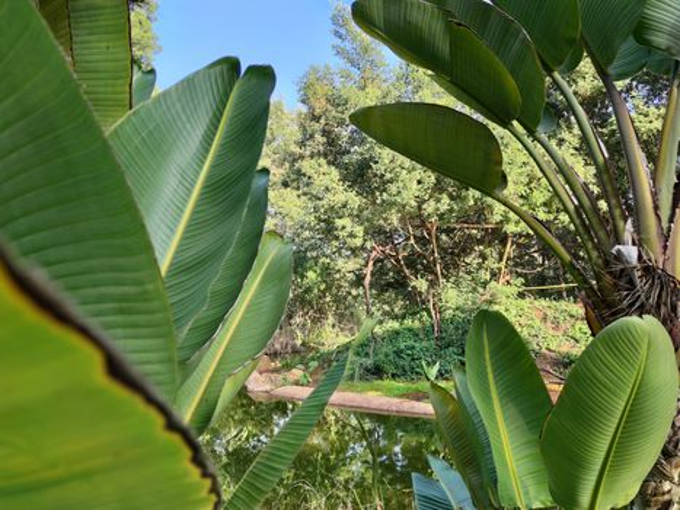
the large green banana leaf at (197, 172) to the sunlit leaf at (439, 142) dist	183 cm
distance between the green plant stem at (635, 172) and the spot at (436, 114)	99 cm
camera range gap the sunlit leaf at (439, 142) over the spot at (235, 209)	156 cm
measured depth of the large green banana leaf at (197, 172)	263 cm
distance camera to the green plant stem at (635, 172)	414 cm
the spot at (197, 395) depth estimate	285 cm
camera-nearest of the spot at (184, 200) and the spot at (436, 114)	The spot at (184, 200)
